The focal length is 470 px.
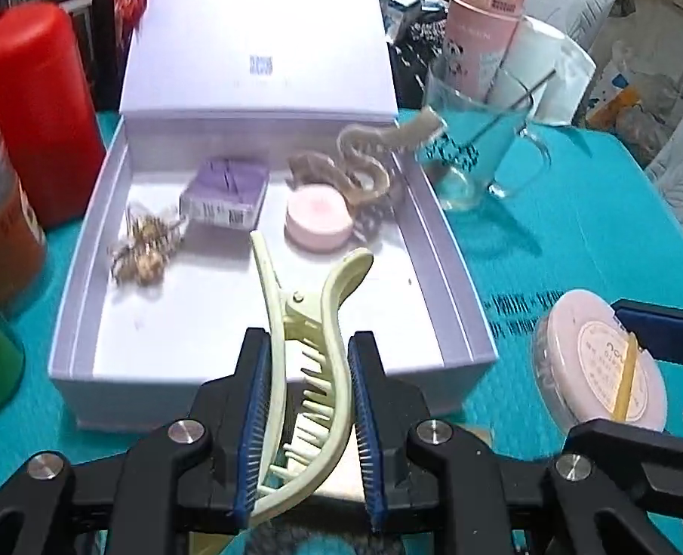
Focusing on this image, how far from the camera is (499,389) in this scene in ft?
0.92

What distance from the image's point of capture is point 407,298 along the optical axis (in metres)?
0.31

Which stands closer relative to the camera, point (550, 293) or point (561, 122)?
point (550, 293)

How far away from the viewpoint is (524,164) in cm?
44.4

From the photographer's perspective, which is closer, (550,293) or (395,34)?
(550,293)

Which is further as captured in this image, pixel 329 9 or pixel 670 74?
pixel 670 74

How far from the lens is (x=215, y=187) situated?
30.4cm

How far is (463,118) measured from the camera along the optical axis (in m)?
0.31

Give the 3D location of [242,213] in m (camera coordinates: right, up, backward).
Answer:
(-0.062, 0.040, -0.285)

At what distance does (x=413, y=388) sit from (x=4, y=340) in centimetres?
23.1

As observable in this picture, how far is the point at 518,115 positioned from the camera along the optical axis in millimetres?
308

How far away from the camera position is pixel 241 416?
0.09 m

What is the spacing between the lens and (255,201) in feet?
0.98

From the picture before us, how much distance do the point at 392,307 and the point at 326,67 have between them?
0.657 feet

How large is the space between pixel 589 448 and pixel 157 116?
1.108 ft

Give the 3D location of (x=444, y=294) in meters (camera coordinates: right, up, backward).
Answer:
(0.065, -0.012, -0.286)

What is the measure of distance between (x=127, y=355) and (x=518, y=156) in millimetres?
409

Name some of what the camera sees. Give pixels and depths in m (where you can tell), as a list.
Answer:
- open lilac cardboard box [95,316]: 0.250 m
- pale green plastic hair clip [306,354]
